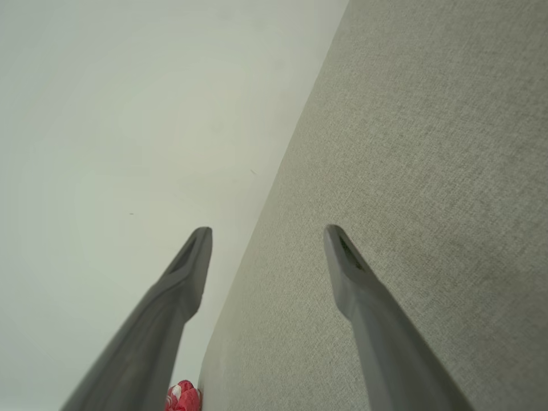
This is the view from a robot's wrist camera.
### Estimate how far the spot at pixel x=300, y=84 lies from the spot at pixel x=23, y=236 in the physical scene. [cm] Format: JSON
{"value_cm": 74.0}

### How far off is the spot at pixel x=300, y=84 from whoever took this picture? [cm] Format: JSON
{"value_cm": 59.6}

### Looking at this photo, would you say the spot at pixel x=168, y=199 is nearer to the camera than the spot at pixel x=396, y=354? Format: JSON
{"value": false}

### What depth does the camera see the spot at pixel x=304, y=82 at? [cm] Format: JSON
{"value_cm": 59.5}

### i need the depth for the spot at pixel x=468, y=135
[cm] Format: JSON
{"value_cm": 15.0}

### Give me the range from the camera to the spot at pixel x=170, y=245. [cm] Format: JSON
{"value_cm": 72.8}

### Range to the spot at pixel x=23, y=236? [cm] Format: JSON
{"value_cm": 65.7}

